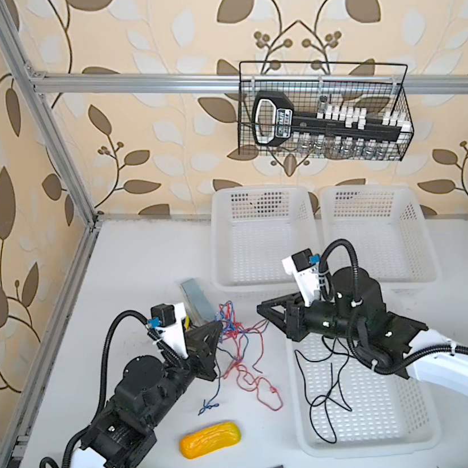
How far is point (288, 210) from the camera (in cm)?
118.9
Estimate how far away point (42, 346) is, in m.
1.020
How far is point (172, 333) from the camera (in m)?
0.662
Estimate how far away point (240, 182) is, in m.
1.164
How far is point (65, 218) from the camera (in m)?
1.148
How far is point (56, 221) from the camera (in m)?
1.110
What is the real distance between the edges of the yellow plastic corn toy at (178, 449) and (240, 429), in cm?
12.3
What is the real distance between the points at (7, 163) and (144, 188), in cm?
36.7
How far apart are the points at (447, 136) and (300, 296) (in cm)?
65.8
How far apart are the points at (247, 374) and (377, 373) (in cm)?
34.0
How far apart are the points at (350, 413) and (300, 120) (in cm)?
61.0
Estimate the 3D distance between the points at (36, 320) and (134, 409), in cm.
55.6
